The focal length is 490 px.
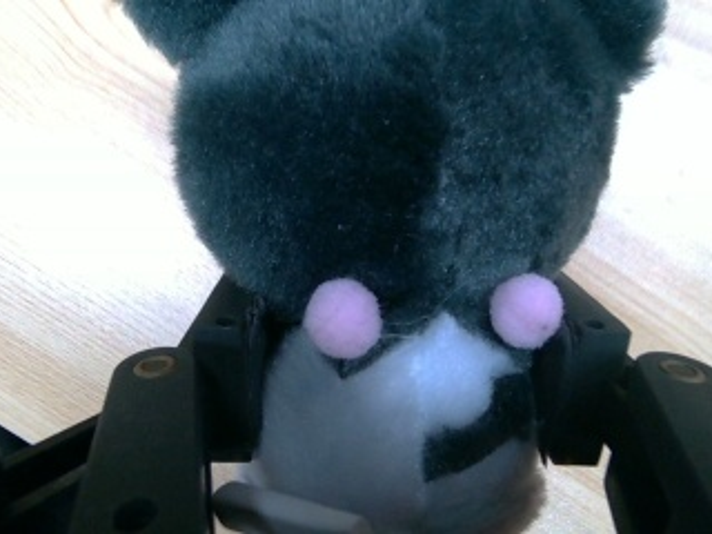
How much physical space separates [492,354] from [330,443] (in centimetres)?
2.9

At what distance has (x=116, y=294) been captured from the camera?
15.7 centimetres

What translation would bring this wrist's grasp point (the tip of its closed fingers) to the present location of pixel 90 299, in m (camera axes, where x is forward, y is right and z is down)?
(0.045, -0.094, 0.004)

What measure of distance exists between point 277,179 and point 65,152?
121 mm

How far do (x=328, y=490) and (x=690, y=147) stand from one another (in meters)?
0.146

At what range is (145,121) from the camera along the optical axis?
151mm

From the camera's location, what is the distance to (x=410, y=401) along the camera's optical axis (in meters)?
0.073

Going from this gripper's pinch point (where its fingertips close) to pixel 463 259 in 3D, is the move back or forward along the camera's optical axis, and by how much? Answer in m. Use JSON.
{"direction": "back", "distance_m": 0.042}

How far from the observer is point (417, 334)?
7.4cm

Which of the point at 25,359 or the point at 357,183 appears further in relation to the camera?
the point at 25,359

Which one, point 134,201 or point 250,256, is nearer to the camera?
point 250,256

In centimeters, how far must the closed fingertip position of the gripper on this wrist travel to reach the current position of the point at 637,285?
9.0

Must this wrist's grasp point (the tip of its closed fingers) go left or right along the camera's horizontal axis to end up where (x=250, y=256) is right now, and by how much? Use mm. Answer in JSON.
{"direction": "left", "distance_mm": 23}

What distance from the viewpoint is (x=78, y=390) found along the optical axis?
0.527 ft

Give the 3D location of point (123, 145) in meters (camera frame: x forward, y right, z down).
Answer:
(0.152, -0.074, -0.039)

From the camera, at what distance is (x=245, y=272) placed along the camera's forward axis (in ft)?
0.245

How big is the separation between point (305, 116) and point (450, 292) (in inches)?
1.28

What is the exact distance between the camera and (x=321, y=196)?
6.7 centimetres

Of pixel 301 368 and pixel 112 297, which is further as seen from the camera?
pixel 112 297

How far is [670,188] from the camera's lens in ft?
0.487

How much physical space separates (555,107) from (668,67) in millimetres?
112

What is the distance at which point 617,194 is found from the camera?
14.9cm

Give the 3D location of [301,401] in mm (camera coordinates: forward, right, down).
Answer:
(78, -9, 22)

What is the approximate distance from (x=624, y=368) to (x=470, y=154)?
42 millimetres

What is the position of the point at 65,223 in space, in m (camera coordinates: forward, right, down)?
(0.155, -0.095, -0.014)
